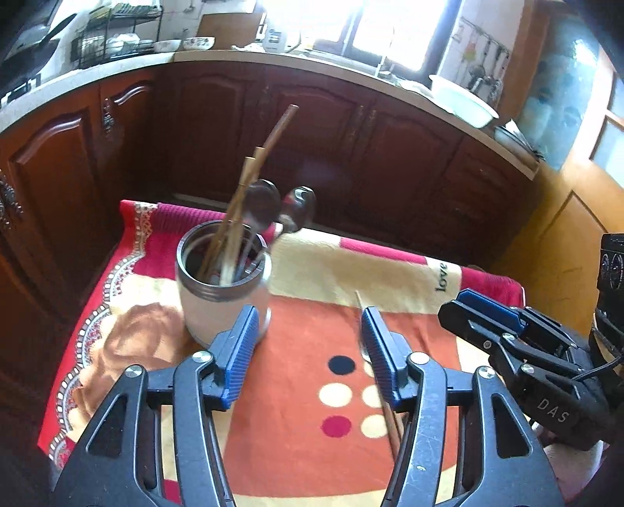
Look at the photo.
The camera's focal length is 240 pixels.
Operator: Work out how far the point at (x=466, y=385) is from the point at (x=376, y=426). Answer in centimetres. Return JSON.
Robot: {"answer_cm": 22.9}
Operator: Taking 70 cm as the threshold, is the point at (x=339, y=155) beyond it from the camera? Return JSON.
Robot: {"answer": true}
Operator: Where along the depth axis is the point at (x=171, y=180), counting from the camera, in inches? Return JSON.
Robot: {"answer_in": 39.9}
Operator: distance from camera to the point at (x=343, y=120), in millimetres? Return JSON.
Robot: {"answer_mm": 786}
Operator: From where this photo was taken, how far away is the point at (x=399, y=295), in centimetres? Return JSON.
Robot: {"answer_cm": 35.4}
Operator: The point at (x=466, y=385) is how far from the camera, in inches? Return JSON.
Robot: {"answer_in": 2.6}
